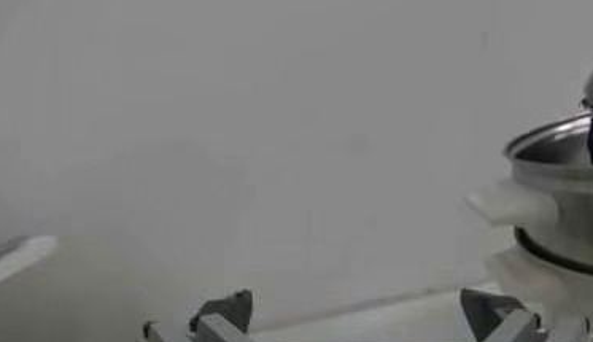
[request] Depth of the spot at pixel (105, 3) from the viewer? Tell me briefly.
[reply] Somewhere near 68.5 cm.
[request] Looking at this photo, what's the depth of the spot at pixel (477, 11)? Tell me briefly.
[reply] Around 65.7 cm.
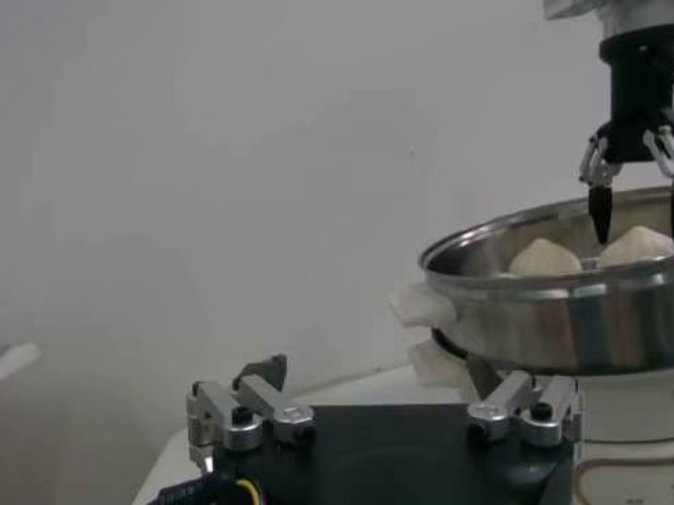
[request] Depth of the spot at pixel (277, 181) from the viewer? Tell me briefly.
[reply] Somewhere near 68.6 cm.
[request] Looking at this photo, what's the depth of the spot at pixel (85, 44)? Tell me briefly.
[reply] Around 64.0 cm.
